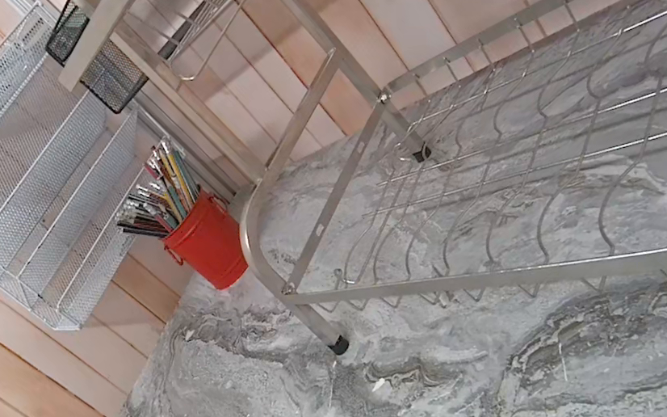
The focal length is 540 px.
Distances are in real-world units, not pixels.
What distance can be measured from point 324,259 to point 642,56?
314 millimetres

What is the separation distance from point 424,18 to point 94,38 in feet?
1.51

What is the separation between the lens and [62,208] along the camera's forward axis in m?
0.72

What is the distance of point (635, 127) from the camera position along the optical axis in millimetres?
478

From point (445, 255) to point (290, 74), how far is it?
1.354ft

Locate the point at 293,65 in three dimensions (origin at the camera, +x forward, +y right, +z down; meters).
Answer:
(0.808, -0.066, -0.183)

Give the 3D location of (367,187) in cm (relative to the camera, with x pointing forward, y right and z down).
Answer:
(68.3, 3.2, -2.0)

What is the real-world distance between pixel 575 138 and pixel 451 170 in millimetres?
112

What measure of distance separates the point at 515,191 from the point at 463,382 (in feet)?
0.56

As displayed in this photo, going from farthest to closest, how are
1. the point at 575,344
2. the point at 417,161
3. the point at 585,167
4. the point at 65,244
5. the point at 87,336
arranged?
the point at 87,336, the point at 65,244, the point at 417,161, the point at 585,167, the point at 575,344

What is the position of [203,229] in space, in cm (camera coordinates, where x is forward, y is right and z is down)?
(72.6, -18.0, 2.7)

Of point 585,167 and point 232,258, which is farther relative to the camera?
point 232,258

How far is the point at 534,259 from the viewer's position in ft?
1.47

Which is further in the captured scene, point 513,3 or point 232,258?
point 232,258

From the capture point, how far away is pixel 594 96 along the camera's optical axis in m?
0.53

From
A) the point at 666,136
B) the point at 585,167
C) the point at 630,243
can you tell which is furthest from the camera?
the point at 585,167

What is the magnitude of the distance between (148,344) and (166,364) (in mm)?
151

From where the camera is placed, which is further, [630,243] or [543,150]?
[543,150]

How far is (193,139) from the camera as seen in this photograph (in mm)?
980

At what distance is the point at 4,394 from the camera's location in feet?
2.28

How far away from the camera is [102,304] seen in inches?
32.95

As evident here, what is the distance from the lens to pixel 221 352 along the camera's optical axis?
26.03 inches

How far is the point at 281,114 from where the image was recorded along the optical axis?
2.890ft
